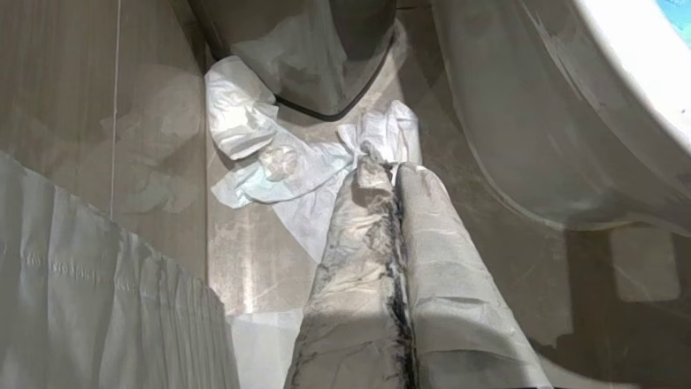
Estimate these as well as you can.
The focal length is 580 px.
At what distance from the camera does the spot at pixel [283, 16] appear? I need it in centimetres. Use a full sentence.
The range from the camera to the spot at pixel [283, 16] is 54.9 centimetres.
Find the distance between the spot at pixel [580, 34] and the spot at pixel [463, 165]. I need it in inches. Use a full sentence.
The distance from the spot at pixel [580, 34] to the spot at pixel [463, 165] is 18.9 inches.
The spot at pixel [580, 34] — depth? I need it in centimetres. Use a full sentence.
The camera sees the spot at pixel [580, 34] at a depth of 26.5 centimetres.
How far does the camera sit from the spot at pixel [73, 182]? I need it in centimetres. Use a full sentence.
The spot at pixel [73, 182] sits 39.4 centimetres from the camera.
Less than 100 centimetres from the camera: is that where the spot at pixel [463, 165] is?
Yep.
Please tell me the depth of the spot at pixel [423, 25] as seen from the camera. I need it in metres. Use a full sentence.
The z-distance from the camera to the spot at pixel [423, 25] is 0.809 metres.
